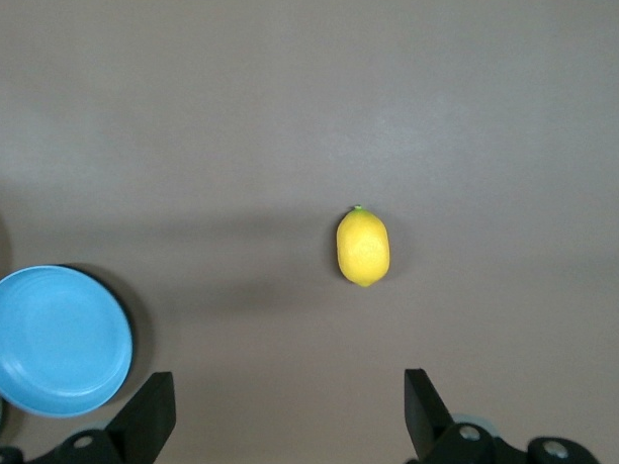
how much farther the spot at <432, 280> is than the lemon at <363, 247> - 6.5cm
dist the lemon at <363, 247> to the spot at <353, 375> - 19.3cm
nearest pick (the spot at <81, 448>, the spot at <250, 446>) - the spot at <81, 448>
farther from viewpoint the spot at <165, 412> vs the spot at <62, 301> - the spot at <62, 301>
sensor-to-spot at <353, 375> distance - 51.3cm
the spot at <250, 446> distance from the spot at <276, 269> - 25.2cm
dist the spot at <165, 412> to the spot at <432, 280> - 40.7cm
3D dist the spot at <62, 301> to the spot at <81, 448> - 48.4cm
